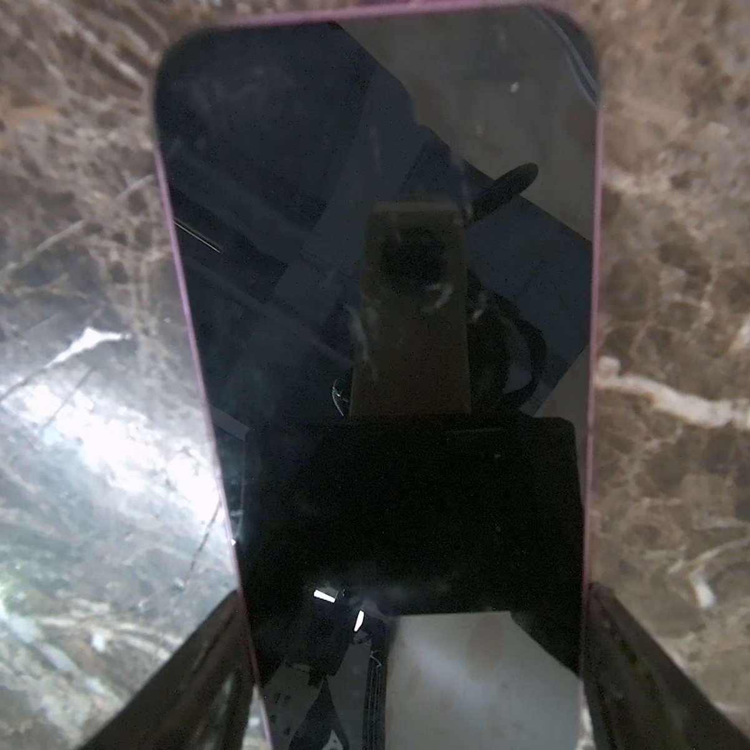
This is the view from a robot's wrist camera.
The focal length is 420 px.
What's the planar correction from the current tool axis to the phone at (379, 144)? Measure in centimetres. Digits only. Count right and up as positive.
[-0.5, 8.8]
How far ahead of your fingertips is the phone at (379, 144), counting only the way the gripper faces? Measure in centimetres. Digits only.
1.8
